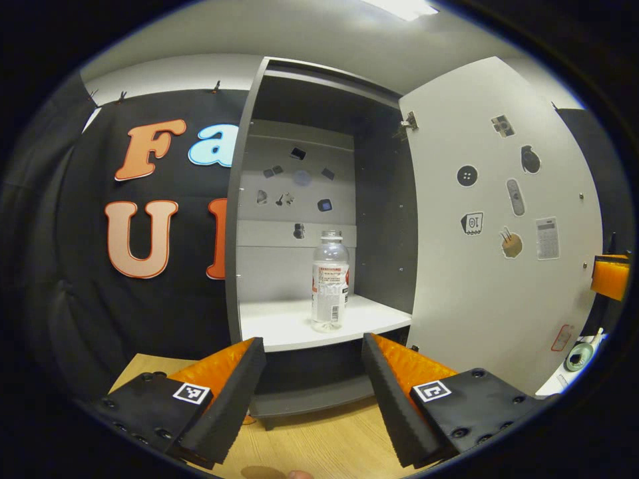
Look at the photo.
- Find out if the cabinet at [246, 200] is farther than 30 centimetres from the camera
- yes
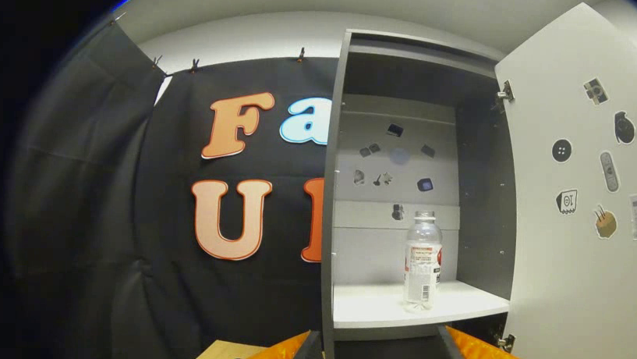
- Find out if pixel [533, 163] is farther than 70 centimetres from the camera
- no
